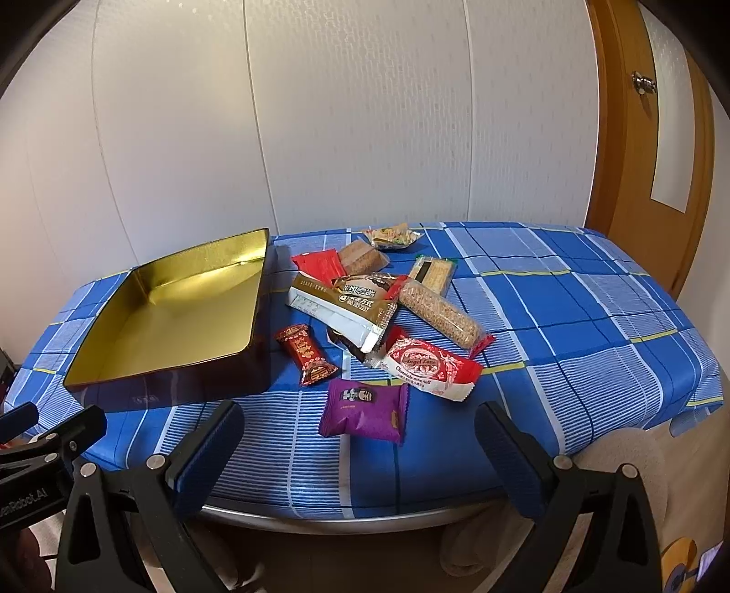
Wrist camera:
depth to the point at (407, 176): 19 in
measured depth of the purple packet at (364, 408): 7 in
the point at (538, 184)/the counter at (570, 365) farther from lens: the point at (538, 184)
point-to-point distance the purple packet at (364, 408)–the counter at (570, 365): 8 in
viewer distance to the point at (353, 347): 10 in
estimated depth of the point at (356, 440): 8 in
depth reading for the point at (138, 288): 15 in
